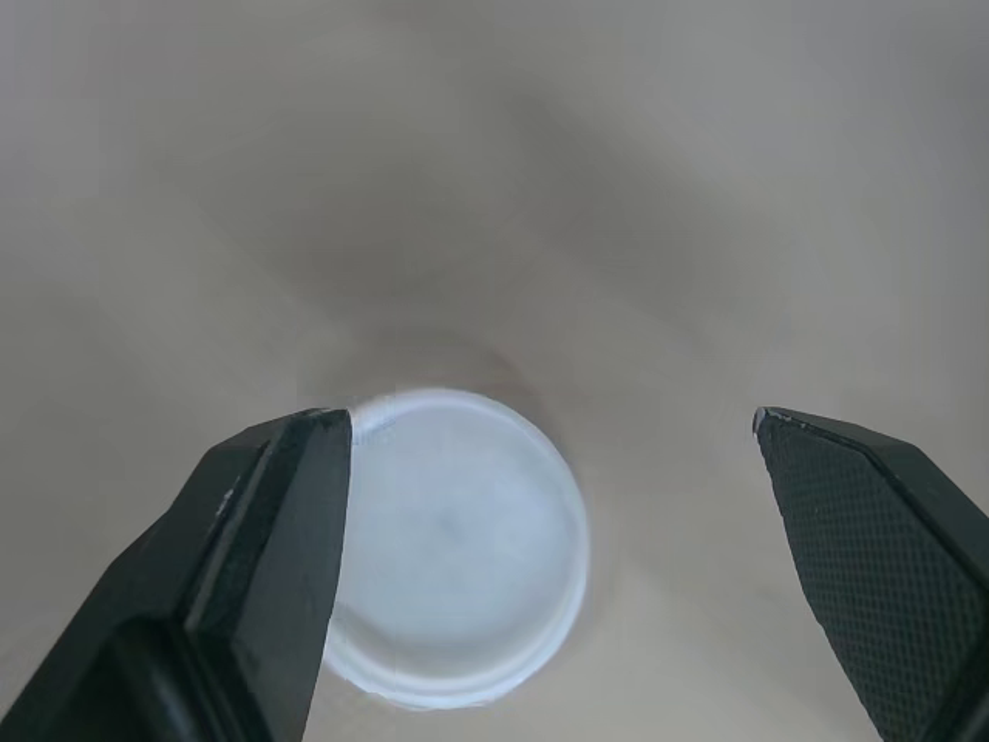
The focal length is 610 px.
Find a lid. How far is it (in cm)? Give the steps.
Location: (456, 541)
Edges: (445, 708), (481, 396)
Apparent size = √((481 - 445)² + (708 - 396)²) = 314 px
Actual size ≈ 6.9 cm
Depth = focal length · actual size / apparent size = 610 · 6.9 / 314 = 13.4 cm
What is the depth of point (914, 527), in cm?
6.5
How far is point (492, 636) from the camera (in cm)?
13.5
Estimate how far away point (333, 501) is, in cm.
8.7
